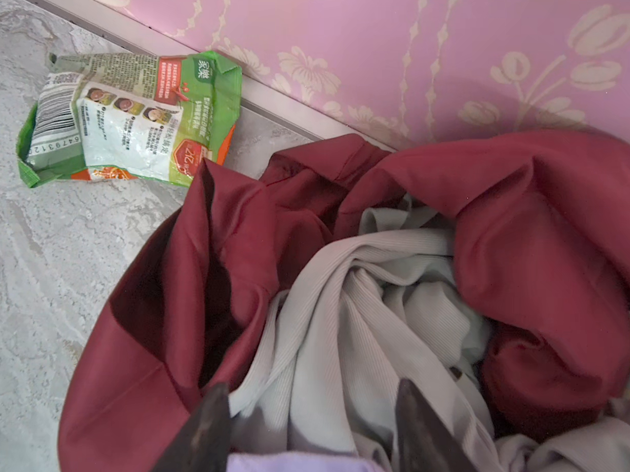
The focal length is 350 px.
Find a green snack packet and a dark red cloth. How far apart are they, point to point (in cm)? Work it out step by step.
Green snack packet: at (128, 116), depth ≈ 22.3 cm
Dark red cloth: at (579, 229), depth ≈ 15.8 cm
Difference in the image plane ≈ 24.9 cm
Depth difference = 22.3 - 15.8 = 6.5 cm
Distance = sqrt(difference in the image plane^2 + depth difference^2) = sqrt(24.9^2 + 6.5^2) = 25.7 cm
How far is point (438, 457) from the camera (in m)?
0.067
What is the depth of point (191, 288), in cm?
15.5
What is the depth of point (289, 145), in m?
0.271
